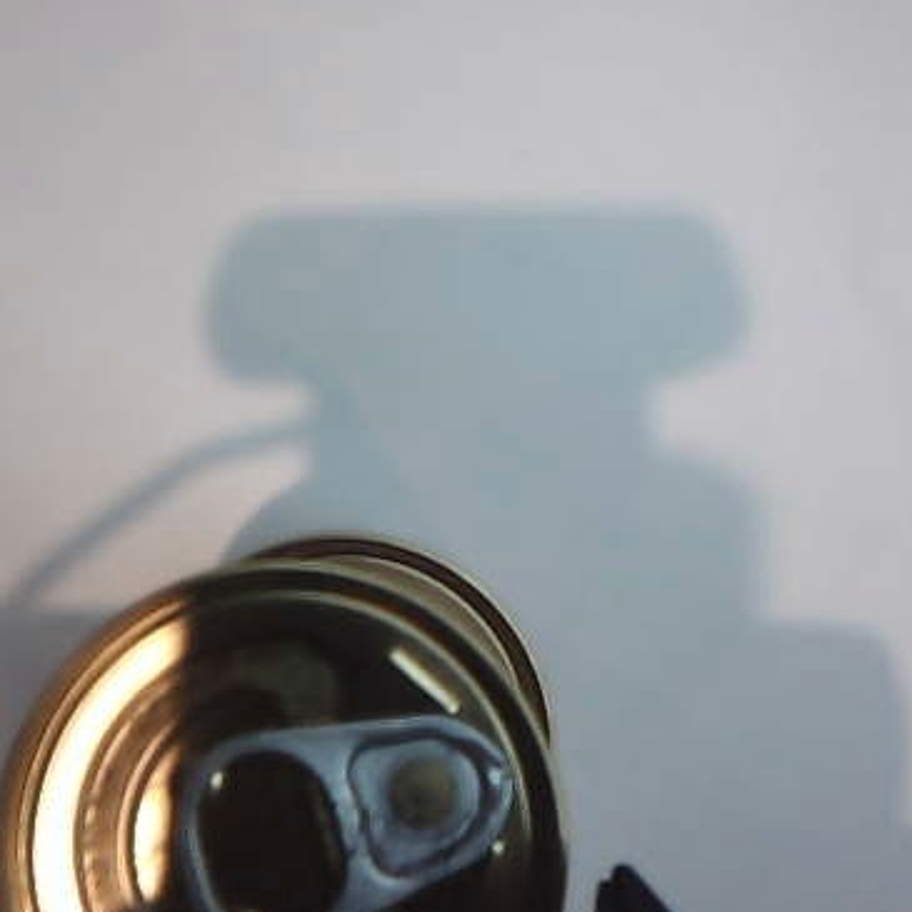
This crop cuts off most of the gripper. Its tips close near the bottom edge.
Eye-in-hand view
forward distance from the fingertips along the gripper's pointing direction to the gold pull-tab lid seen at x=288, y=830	1 cm
